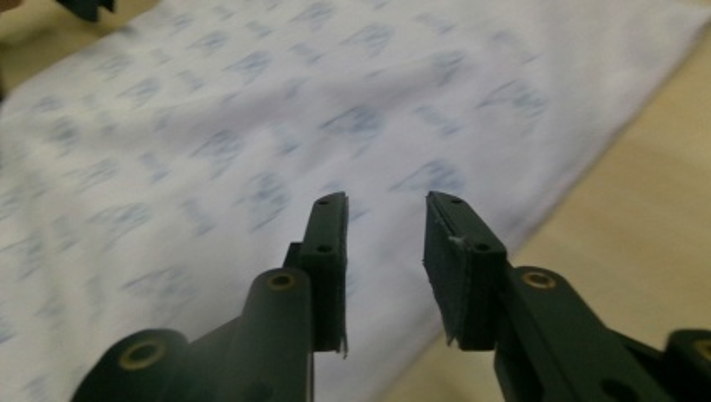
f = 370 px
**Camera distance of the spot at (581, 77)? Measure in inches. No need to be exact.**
I'd say 7 in.

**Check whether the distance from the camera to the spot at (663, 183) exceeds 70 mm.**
Yes.

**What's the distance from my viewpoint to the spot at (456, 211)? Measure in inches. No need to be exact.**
Somewhere near 4 in.

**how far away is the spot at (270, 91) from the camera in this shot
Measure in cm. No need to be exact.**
Depth: 22 cm.

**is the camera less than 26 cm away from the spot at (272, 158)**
Yes.

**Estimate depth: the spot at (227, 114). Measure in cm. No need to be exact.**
The camera is 22 cm from the spot at (227, 114).

